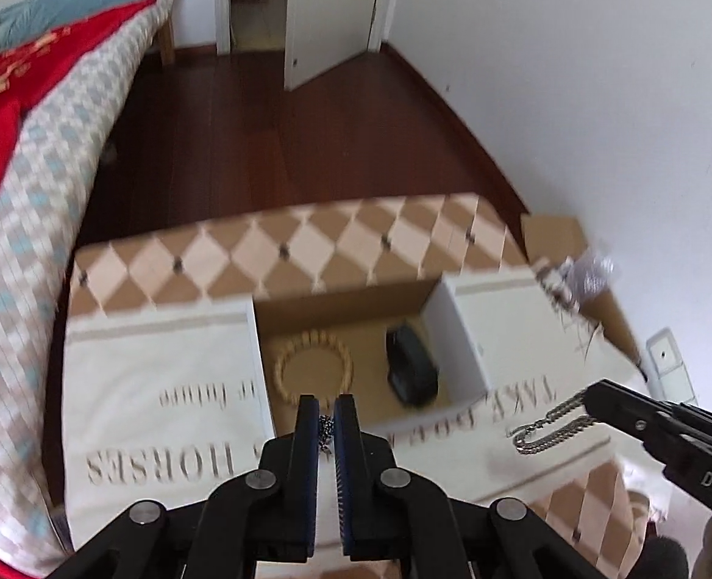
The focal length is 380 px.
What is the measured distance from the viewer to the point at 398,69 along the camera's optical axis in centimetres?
179.8

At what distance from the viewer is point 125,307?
341 mm

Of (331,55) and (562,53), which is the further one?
(331,55)

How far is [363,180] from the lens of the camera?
3.914ft

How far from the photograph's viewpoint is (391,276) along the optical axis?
41.7 cm

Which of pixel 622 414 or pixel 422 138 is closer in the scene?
pixel 622 414

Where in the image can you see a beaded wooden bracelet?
[314, 375]

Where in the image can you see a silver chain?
[546,430]

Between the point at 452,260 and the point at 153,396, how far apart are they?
364 millimetres

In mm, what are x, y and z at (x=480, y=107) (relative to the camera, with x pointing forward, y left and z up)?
(1269, -492, 700)

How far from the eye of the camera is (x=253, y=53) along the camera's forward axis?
1.707 m

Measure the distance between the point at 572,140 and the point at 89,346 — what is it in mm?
1170

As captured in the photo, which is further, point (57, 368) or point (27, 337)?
point (57, 368)

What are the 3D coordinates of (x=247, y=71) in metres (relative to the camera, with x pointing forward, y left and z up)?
(1.565, 0.507, 1.083)

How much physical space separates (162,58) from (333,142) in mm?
1188

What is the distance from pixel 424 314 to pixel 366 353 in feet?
0.245

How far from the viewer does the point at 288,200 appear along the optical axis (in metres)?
1.087

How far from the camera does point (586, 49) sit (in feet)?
2.350

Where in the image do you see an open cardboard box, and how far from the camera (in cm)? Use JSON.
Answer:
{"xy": [436, 320], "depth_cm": 36.2}

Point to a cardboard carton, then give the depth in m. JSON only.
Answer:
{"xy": [564, 247], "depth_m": 0.852}

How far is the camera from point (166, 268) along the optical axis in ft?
1.230
